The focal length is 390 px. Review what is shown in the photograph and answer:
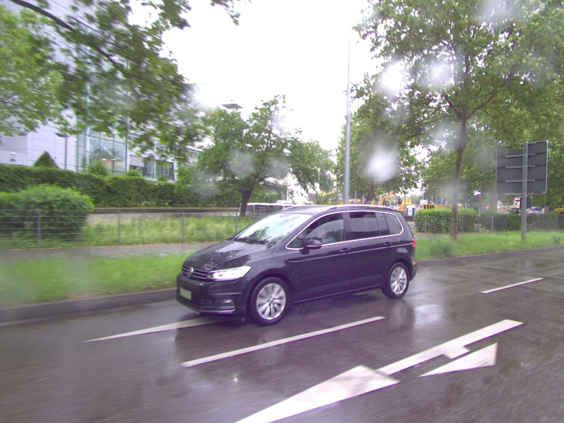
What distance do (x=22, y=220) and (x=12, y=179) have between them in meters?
5.02

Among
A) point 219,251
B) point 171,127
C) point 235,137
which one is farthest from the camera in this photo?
point 235,137

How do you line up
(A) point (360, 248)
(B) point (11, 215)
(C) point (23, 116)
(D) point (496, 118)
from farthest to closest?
(C) point (23, 116) > (D) point (496, 118) > (B) point (11, 215) > (A) point (360, 248)

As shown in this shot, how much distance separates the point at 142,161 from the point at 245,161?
1433 cm

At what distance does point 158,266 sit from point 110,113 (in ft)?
13.5

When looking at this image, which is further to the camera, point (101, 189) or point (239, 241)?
point (101, 189)

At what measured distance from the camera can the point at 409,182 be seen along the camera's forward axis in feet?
134

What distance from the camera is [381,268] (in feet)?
21.7

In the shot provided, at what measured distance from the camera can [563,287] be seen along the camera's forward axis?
25.3 feet

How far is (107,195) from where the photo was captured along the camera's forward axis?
25024 millimetres

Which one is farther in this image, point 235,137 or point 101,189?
point 235,137

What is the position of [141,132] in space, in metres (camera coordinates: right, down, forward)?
(-4.00, -2.18, 11.51)

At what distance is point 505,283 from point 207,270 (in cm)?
663

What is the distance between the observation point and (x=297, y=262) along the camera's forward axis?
5578mm

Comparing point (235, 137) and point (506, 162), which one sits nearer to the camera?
point (506, 162)

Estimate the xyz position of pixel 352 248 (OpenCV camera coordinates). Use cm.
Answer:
(114, 57, 613)

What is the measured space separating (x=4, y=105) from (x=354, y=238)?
101ft

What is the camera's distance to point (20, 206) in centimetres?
1505

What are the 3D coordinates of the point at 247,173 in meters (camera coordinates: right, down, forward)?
(-2.09, -2.29, 24.78)

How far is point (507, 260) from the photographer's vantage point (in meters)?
12.5

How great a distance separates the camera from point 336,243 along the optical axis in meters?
6.02

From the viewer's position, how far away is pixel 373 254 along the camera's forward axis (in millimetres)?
6456

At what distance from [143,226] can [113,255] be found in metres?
6.91
